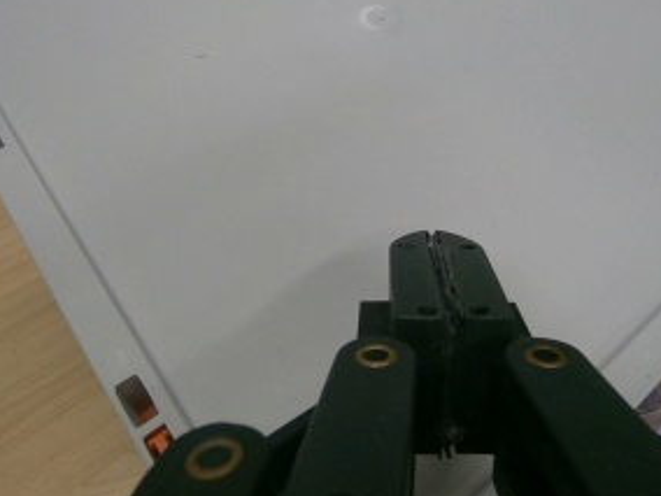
When the spot at pixel (x=450, y=331) and the spot at pixel (x=413, y=1) are compared by distance to the camera, the closer is the spot at pixel (x=450, y=331).
Behind the spot at pixel (x=89, y=355), at a greater camera distance, sits the spot at pixel (x=12, y=171), by 2.5 cm.
The camera sees the spot at pixel (x=487, y=280) at a depth of 8.2 cm.
